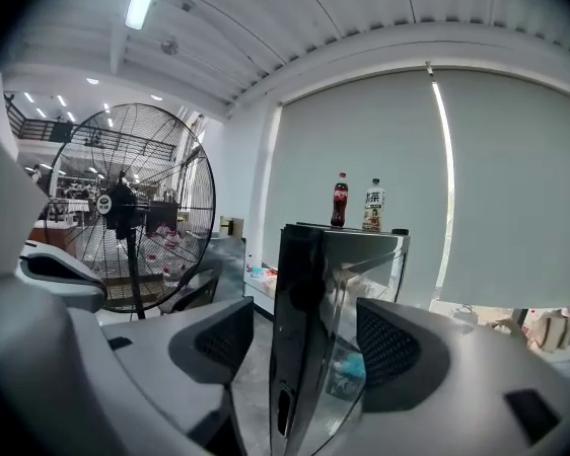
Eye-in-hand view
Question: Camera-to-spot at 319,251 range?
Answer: That's 0.09 m.

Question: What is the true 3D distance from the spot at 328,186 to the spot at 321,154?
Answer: Approximately 0.35 m.

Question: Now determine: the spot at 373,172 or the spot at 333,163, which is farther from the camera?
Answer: The more distant is the spot at 333,163.

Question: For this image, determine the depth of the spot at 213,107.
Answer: Estimated at 2.14 m.

